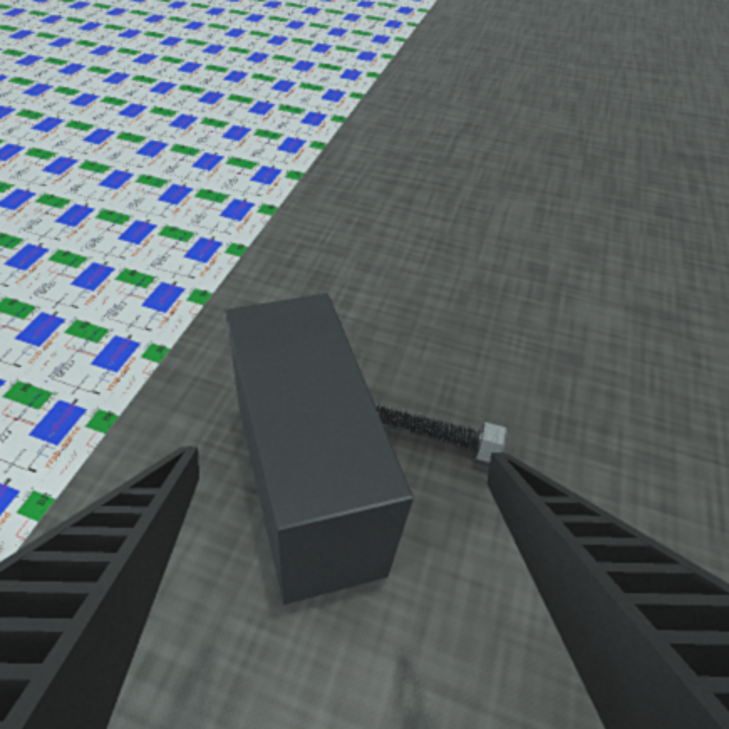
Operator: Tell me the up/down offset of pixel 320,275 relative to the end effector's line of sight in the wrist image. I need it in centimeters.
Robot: 1.2cm up
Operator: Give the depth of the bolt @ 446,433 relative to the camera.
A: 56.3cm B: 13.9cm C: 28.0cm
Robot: C
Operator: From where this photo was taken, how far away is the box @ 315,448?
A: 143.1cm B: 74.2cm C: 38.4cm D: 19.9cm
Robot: D
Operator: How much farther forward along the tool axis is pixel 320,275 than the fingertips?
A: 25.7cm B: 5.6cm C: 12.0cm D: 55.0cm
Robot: A
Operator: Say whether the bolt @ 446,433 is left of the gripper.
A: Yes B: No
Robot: B
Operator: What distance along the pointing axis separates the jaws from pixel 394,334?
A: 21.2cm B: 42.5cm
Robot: A
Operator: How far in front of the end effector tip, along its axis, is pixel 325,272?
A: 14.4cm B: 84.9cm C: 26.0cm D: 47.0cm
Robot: C
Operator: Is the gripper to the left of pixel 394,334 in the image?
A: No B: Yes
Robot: B
